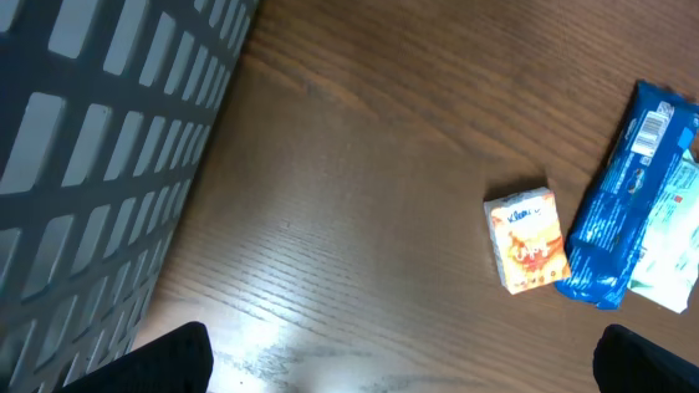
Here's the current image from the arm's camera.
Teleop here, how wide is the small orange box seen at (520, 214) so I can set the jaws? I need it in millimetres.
55 mm

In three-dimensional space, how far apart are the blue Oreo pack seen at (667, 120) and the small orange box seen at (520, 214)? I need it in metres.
0.14 m

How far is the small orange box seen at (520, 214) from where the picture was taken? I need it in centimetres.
31 cm

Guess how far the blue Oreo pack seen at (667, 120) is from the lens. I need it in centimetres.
32 cm

